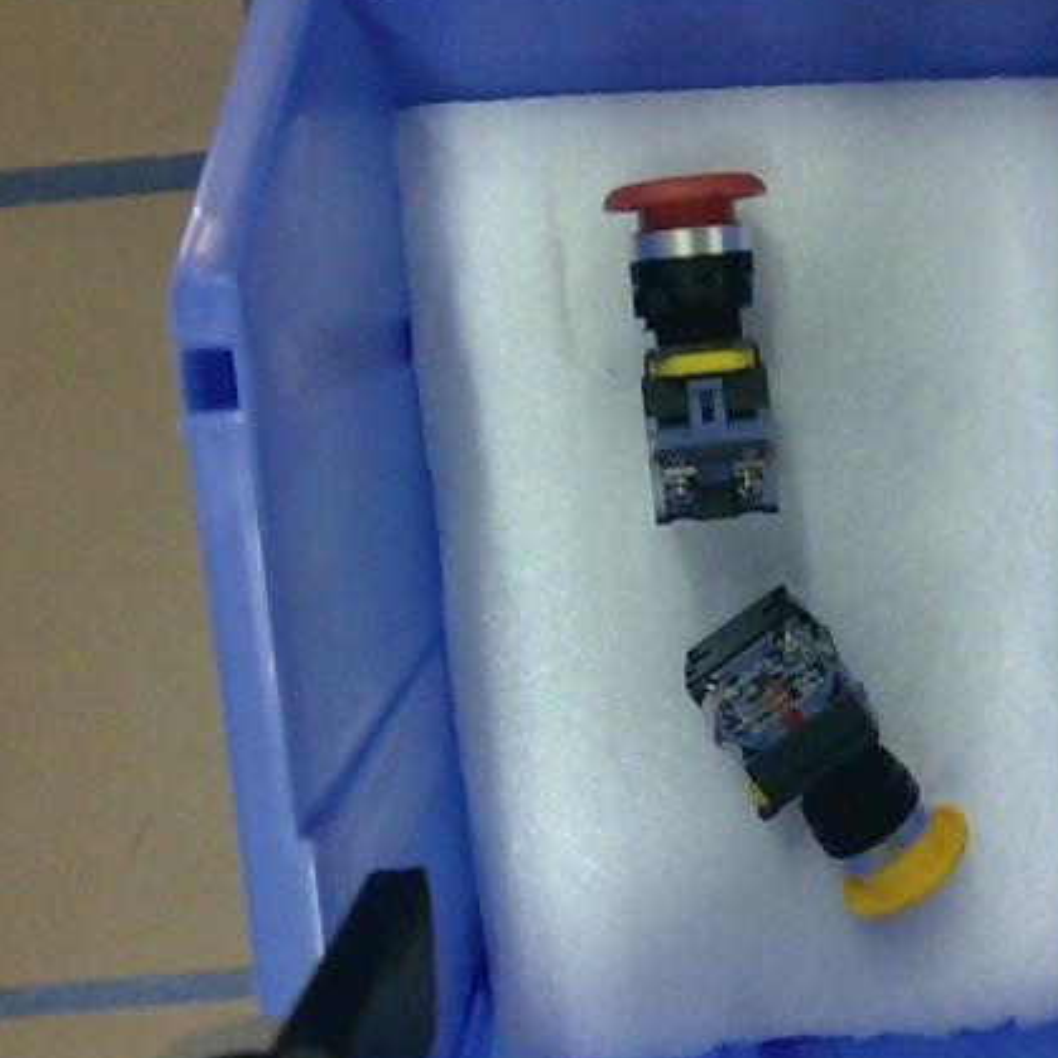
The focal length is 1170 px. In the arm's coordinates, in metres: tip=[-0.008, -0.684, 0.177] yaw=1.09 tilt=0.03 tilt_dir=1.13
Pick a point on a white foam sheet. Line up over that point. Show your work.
White foam sheet: pixel (534, 624)
Going straight down, the gripper lands at: (728, 652)
Gap right in the image: about -0.051 m
Gap up in the image: about 0.002 m
Image right, in the arm's axes = (cos(yaw), sin(yaw)) = (cos(1.09), sin(1.09)) = (0.462, 0.887)
Image up, in the arm's axes = (-sin(yaw), cos(yaw)) = (-0.887, 0.462)
Move = gap right * image right + gap up * image up = -0.051 * (0.462, 0.887) + 0.002 * (-0.887, 0.462) = (-0.025, -0.044) m
Target = tip + move = (-0.008, -0.684) + (-0.025, -0.044) = (-0.033, -0.728) m
Distance to move = sqrt((-0.025)^2 + (-0.044)^2) = 0.051 m
Lined up before moving (within 0.02 m)? 0.051 >= 0.02, so no
